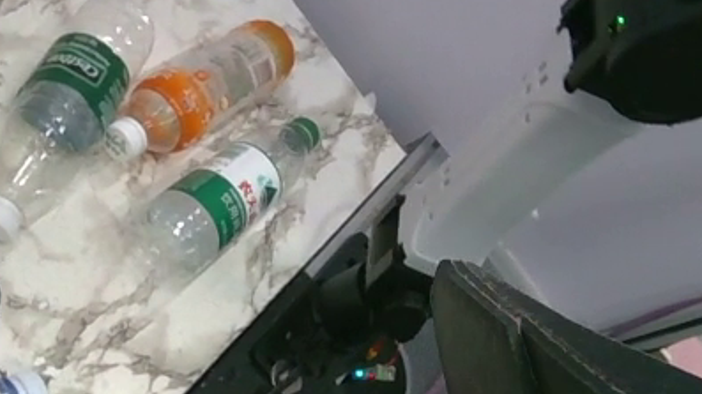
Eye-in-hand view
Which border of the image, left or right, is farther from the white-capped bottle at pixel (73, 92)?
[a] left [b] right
[b] right
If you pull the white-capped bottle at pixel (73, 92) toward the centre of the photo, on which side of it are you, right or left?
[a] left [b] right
[b] right
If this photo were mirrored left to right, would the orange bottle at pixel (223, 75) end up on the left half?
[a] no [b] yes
[a] no
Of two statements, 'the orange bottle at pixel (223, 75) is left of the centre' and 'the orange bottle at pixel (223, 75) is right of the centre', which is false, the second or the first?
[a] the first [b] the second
[b] the second
